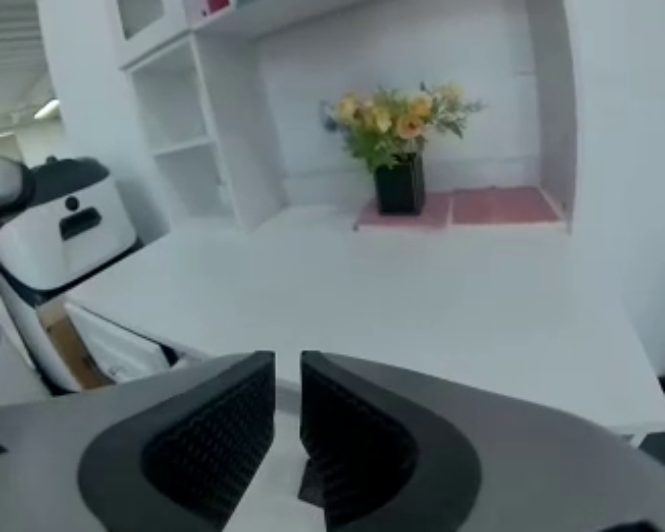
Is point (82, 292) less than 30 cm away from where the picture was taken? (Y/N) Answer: N
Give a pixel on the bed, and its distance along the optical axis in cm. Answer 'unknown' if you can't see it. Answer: unknown
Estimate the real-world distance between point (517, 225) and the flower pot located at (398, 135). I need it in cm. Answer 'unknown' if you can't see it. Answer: The distance is about 27.8 cm.
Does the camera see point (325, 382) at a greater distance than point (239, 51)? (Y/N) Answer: N
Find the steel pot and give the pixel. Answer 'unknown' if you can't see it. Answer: unknown
